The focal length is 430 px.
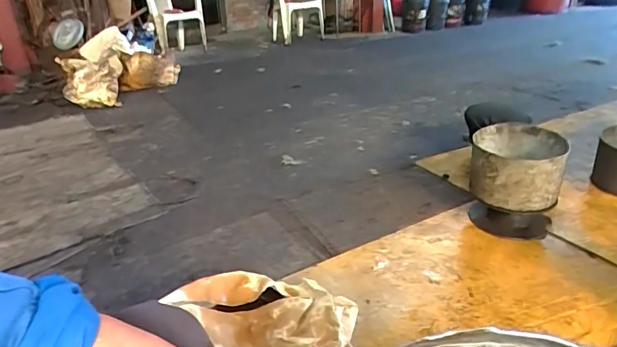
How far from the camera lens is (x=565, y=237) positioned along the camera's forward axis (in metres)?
1.33

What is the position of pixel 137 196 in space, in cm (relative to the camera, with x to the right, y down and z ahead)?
(-64.3, 8.7, 162.5)

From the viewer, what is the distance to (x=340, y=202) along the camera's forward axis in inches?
63.24

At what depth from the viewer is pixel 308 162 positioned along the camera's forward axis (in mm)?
1867

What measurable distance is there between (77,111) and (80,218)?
81.8 centimetres

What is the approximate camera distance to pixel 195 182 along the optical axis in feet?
5.63

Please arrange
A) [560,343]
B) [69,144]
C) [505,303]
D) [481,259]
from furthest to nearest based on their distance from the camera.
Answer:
[69,144]
[481,259]
[505,303]
[560,343]

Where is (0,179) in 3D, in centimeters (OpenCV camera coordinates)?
(-120.4, 2.3, 169.1)

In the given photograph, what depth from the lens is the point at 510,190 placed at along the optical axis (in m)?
1.28

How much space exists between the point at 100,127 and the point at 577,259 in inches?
78.52

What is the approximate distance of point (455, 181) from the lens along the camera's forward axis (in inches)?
64.46

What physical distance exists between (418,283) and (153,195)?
100.8 centimetres

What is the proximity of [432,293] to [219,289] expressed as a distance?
57.7 centimetres

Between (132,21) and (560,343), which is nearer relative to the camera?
(560,343)

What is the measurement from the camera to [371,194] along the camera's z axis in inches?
65.09

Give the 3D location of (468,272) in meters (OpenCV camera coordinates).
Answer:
(0.464, 0.286, 1.249)

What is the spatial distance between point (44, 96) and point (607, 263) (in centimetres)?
261.4

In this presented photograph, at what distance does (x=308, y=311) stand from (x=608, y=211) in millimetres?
1102

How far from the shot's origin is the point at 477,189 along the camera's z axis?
4.546 ft

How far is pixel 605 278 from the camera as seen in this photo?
45.73 inches

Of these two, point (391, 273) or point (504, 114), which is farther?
point (504, 114)

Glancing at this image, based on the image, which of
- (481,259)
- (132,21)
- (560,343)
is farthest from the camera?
(132,21)

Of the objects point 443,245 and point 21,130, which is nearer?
point 443,245
